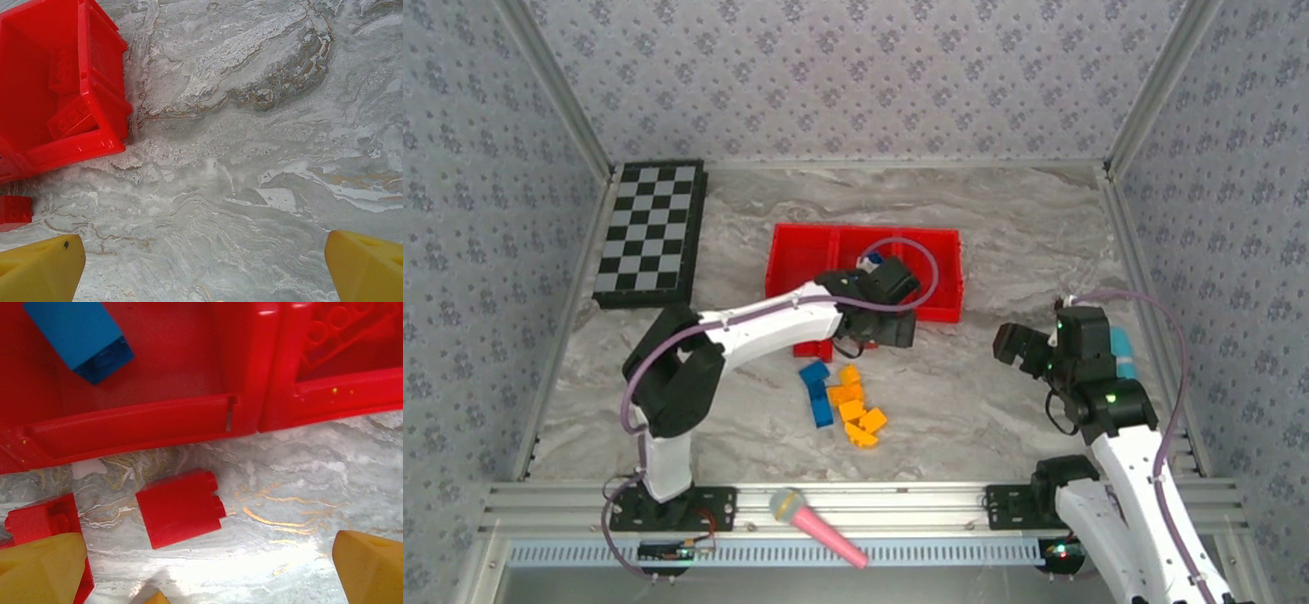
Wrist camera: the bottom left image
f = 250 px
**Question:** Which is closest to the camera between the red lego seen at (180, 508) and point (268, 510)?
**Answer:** the red lego seen at (180, 508)

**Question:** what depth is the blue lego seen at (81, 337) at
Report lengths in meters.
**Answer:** 0.119 m

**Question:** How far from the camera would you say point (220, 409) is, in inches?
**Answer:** 4.6 in

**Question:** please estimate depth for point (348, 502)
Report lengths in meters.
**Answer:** 0.168 m

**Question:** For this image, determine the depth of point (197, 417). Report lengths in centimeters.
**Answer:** 11.8 cm

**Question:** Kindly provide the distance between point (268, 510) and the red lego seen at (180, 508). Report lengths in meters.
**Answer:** 0.065 m

